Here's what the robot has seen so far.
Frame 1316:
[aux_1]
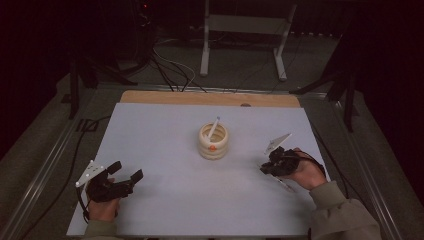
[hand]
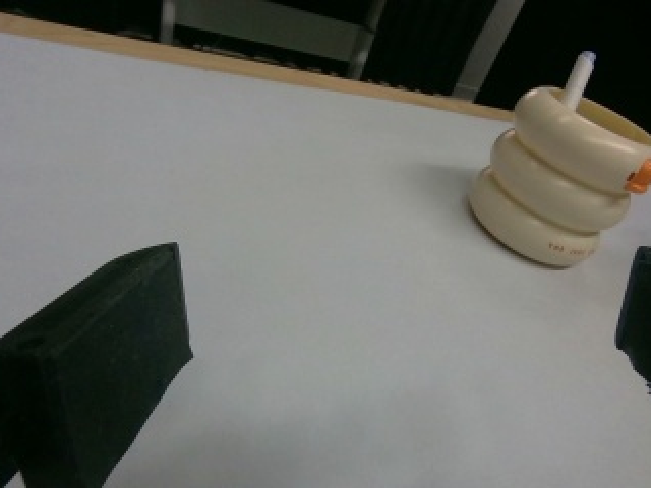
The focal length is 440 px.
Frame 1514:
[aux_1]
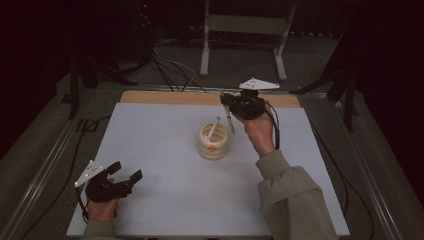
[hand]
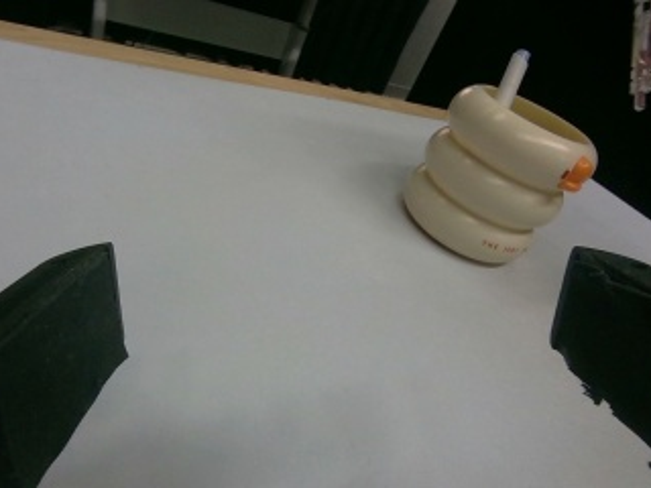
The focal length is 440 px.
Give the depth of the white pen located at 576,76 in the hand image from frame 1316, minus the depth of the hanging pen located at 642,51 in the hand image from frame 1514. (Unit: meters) 0.040
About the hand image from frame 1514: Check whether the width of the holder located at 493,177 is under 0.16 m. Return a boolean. true
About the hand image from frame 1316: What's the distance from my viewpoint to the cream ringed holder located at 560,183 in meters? 0.279
